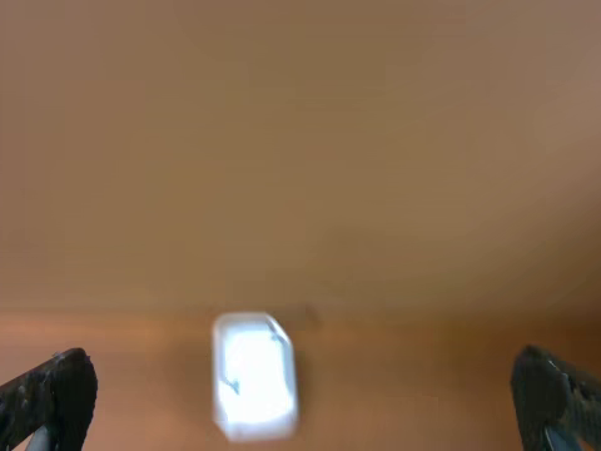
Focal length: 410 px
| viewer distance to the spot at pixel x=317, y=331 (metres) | 0.68 |
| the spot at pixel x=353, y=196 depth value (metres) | 0.51 |
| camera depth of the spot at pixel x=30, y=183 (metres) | 0.44 |
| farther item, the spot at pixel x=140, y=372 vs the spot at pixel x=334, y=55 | spot at pixel x=140, y=372 |
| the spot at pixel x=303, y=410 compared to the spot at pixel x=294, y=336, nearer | spot at pixel x=303, y=410 |
